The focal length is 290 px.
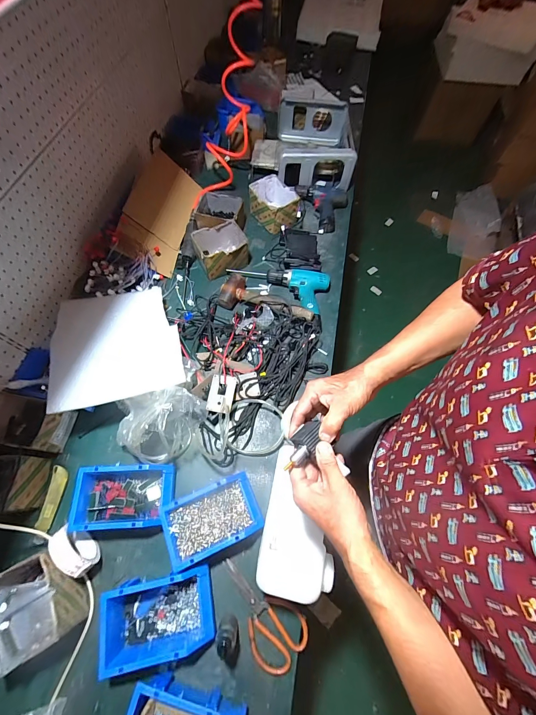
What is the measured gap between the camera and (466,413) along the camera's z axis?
25.8 cm

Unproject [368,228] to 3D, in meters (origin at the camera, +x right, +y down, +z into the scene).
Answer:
(0.694, -0.899, 2.003)

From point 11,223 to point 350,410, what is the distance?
29.95 inches

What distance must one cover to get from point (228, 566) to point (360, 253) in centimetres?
186.1

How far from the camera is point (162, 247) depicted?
876mm

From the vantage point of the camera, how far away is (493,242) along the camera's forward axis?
195.2cm

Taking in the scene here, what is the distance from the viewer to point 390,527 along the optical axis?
37.1cm

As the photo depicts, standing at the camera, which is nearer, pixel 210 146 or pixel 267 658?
pixel 267 658

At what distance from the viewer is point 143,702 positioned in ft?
1.51

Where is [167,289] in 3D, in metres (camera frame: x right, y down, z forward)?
(-0.304, -0.207, 0.862)

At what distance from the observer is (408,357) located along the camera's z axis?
1.388ft

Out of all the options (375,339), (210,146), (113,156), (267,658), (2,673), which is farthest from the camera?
(375,339)

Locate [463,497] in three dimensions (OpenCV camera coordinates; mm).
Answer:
(174, 124, 261)

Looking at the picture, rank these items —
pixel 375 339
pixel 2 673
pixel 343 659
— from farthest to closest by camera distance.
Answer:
pixel 375 339 → pixel 343 659 → pixel 2 673

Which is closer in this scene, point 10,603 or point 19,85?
point 10,603

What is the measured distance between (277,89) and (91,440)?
1437 mm

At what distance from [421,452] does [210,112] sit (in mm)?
1384

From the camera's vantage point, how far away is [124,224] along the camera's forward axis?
77.7cm

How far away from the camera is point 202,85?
1.05 m

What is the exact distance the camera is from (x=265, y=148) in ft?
3.38

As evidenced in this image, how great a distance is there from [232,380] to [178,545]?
1.150ft

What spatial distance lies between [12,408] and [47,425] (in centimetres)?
14.6

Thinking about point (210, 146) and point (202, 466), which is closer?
point (202, 466)
